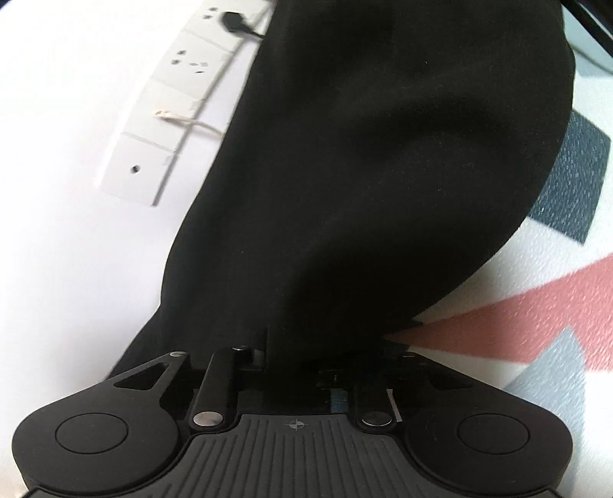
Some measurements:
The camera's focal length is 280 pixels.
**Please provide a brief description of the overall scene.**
A large piece of black fabric fills the centre of the view, with a dark gripper at the bottom edge. To the right is a cloth with a geometric pattern in white, red and shades of blue-grey. At the upper left, a row of white electrical socket panels with cables is visible against a pale surface.

**what is distance between the white power strip at (180, 96) and the spot at (100, 362)
Measure in cm.**
44.3 centimeters

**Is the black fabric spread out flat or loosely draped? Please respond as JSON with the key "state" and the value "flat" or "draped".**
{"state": "draped"}

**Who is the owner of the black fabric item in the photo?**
The photo does not show who owns the black fabric item.

**Along the viewing direction, how far away is the white power strip at (180, 96), in cm?**
24.6 centimeters

